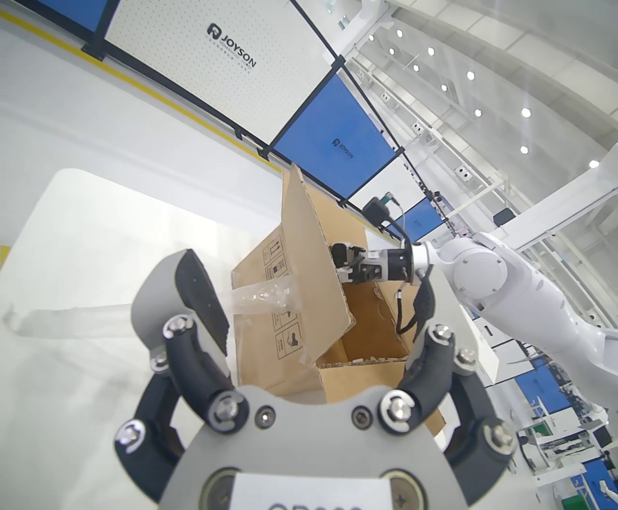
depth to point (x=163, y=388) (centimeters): 8
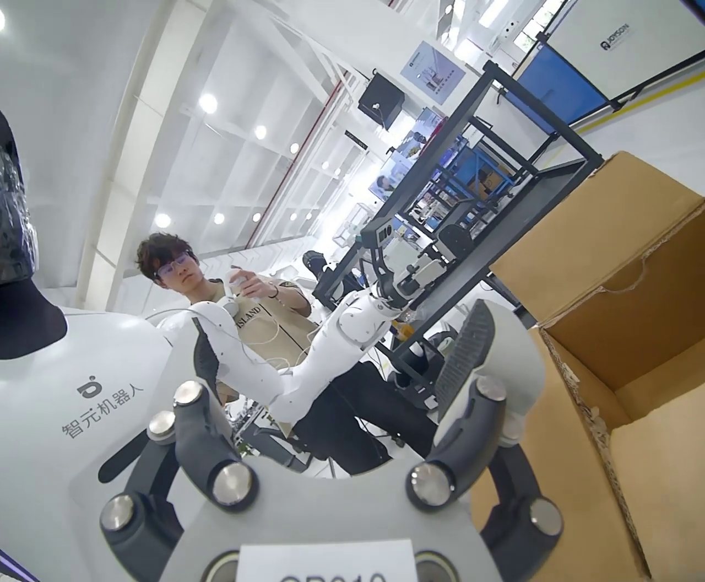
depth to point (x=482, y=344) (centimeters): 8
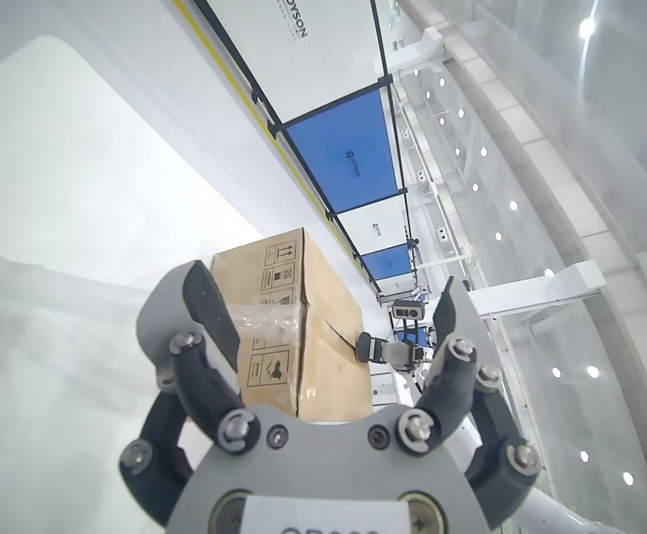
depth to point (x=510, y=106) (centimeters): 467
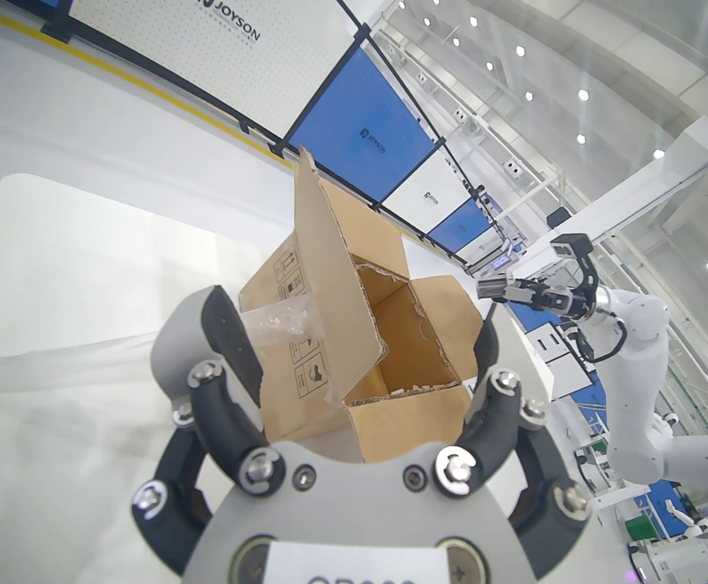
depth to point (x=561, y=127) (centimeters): 495
